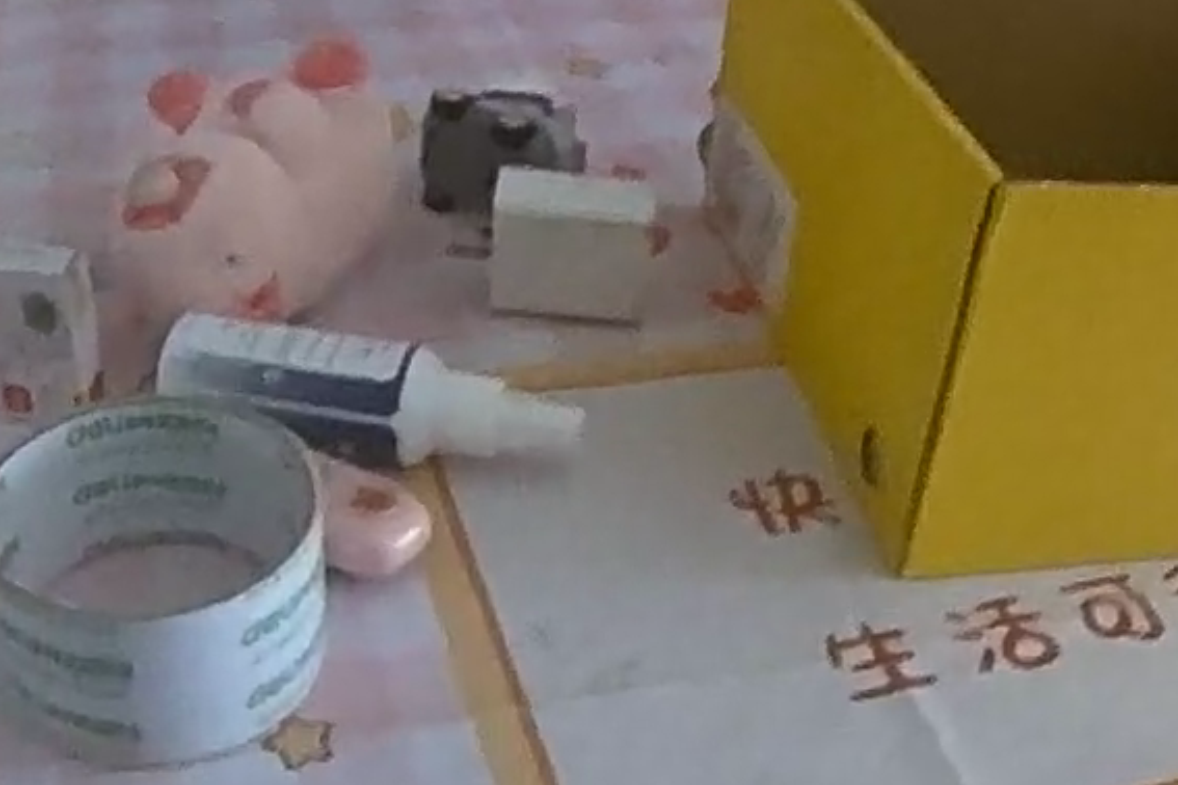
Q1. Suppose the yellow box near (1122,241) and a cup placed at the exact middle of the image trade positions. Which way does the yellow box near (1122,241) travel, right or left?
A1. Left

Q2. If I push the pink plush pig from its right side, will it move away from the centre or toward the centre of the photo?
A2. Away from the centre

